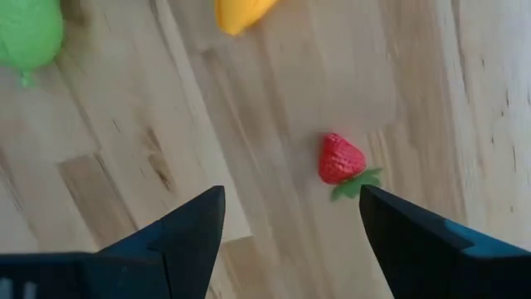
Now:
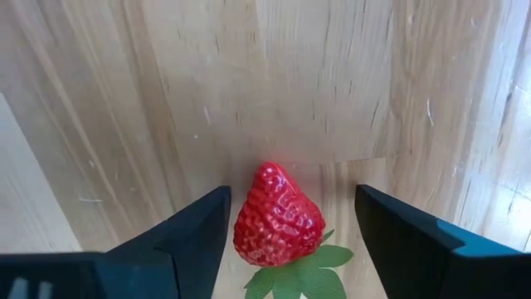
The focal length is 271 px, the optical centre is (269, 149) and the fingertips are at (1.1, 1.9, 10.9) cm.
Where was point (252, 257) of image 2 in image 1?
[329, 180]
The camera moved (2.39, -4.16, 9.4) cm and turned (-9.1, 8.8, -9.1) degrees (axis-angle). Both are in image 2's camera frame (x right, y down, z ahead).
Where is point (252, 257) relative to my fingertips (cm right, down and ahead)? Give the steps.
In image 1: (329, 180)
Lens distortion: small
With the camera's turn undone = (329, 180) rotated by (9.1, -8.8, 9.1) degrees = (284, 142)
Shift in y = 142 − 257 = -115 px
Pixels from centre = 142 − 149 = -7 px
Depth = (focal length × move down − pixels from centre × move ahead) ÷ shift = (271 × (-4.16) − (-7) × 9.4) ÷ (-115) = (-1127.36 − (-65.8)) ÷ (-115) = -1061.56 ÷ (-115) = 9.2 cm
Right of the camera = (x − centre x) × depth ÷ focal length = (252 − 269) × 9.2 ÷ 271 = -0.6 cm
Down from the camera = (y − centre y) × depth ÷ focal length = (257 − 149) × 9.2 ÷ 271 = 3.7 cm
Offset = (right, down, depth) − fingertips = (-0.6, 3.7, 9.2) − (1.1, 1.9, 10.9) = (-1.7, 1.8, -1.7) cm
Would the fingertips close on that exact spot? maybe
